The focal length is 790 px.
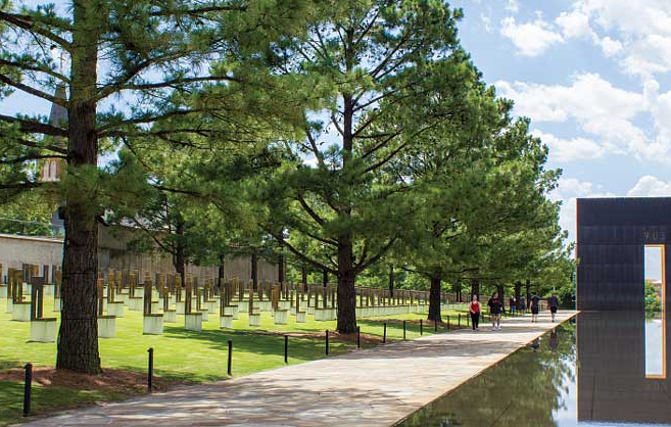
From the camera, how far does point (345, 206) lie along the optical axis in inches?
917

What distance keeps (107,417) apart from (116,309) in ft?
44.8

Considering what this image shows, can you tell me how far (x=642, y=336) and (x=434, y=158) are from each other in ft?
39.3

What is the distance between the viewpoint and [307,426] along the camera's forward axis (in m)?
9.30

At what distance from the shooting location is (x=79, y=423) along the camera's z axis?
940 centimetres

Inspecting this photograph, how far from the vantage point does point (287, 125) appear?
522 inches

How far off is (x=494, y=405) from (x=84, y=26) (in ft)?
25.4

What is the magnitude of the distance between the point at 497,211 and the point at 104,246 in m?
22.6

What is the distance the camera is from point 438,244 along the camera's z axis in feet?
78.7

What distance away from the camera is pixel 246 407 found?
10.8m

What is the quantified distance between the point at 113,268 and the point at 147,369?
2846 centimetres

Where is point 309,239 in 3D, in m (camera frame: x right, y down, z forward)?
(-0.89, 0.91, 27.23)

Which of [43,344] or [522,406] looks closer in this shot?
[522,406]

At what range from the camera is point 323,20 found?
521 inches

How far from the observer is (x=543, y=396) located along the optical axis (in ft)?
40.0

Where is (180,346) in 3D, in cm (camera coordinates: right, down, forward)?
(-366, 314, 1829)

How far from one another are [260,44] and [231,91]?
101cm

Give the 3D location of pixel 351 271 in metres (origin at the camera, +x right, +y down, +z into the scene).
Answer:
(0.53, 1.89, 25.69)

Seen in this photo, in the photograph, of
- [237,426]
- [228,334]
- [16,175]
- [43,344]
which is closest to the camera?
[237,426]

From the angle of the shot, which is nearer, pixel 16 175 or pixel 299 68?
pixel 16 175

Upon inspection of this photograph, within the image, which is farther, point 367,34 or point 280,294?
point 280,294

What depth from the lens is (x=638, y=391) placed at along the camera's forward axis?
1291cm

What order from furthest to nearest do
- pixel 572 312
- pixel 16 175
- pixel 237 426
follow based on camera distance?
pixel 572 312
pixel 16 175
pixel 237 426
